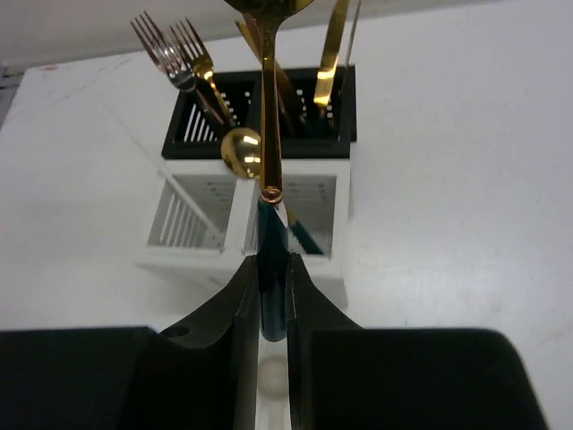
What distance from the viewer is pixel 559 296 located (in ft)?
1.15

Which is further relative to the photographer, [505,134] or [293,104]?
[505,134]

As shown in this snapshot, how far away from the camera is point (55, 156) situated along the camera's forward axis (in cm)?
56.7

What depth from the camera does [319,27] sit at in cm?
55.9

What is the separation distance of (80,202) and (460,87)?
560mm

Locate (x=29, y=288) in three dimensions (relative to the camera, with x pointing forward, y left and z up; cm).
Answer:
(48.0, 35.6, -9.8)

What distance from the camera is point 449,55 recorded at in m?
0.49

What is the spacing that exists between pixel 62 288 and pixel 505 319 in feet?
1.76

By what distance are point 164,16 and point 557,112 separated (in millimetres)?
607

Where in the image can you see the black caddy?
(202,134)

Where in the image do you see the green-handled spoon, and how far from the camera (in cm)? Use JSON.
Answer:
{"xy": [271, 116], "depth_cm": 13.0}

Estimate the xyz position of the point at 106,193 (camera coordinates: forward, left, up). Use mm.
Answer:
(516, 266, 36)

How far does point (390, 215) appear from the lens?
16.41 inches

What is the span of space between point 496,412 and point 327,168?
0.29 m

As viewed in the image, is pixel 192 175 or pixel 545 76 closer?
pixel 192 175

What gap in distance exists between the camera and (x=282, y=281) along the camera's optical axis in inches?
4.31

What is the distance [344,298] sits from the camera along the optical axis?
363 mm

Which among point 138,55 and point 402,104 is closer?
point 402,104

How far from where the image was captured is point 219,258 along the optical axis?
29.8 centimetres
